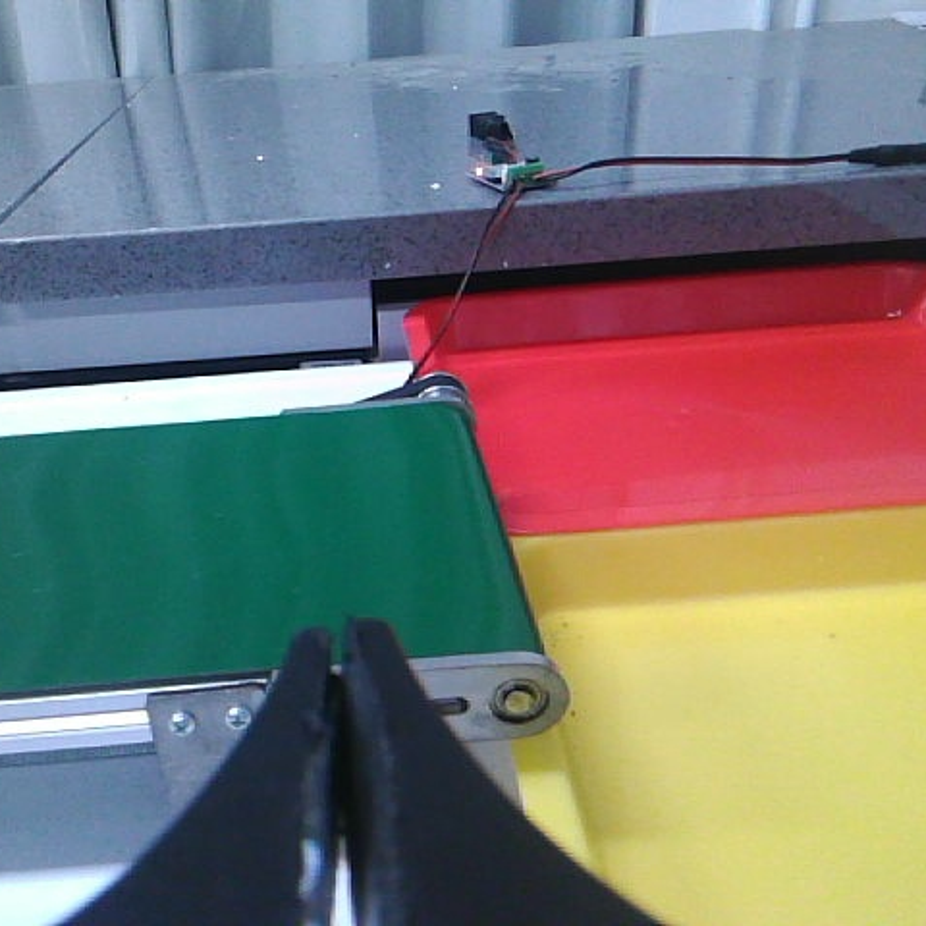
quick check: the yellow tray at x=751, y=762 left or right of the tool tip -> right
What's the approach-axis offset to the yellow tray from the fingertips in centimeters? Digits only. -> 15.1
Looking through the wrist camera, do I go up or down to face the yellow tray head-on? -> down
